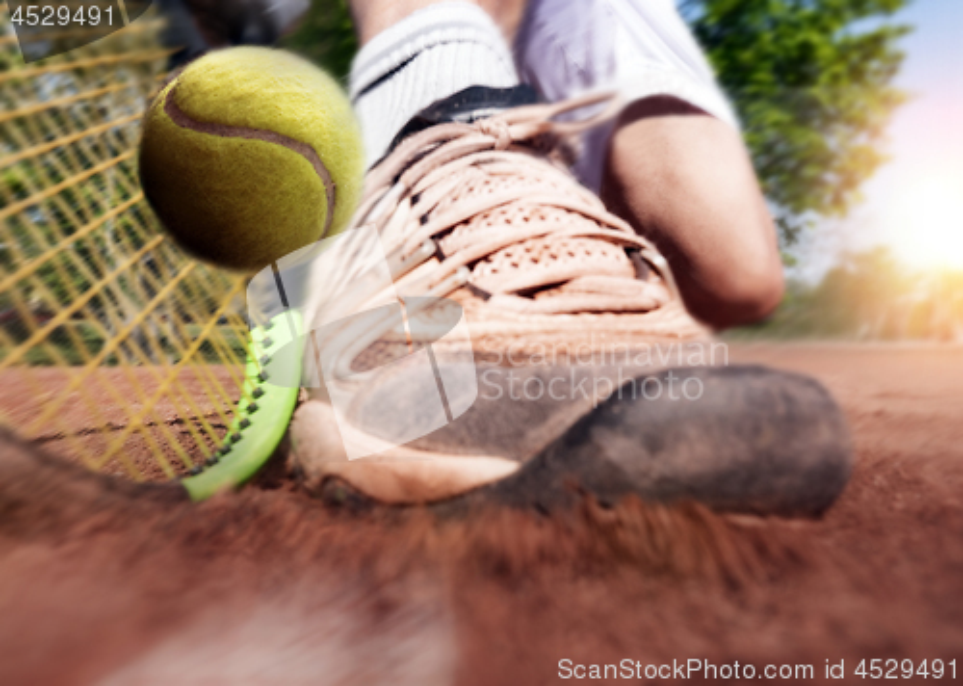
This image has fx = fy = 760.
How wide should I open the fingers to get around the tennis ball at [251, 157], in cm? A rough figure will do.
7 centimetres
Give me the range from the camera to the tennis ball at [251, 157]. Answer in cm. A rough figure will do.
24 centimetres
